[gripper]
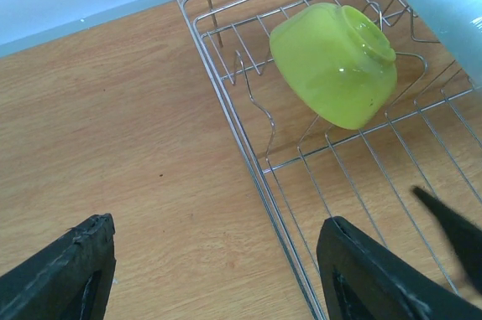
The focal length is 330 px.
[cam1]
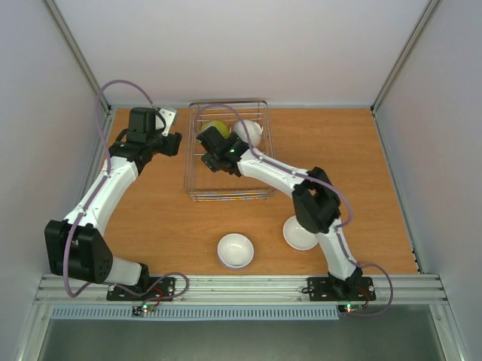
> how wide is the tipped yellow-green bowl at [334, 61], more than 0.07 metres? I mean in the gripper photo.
yep
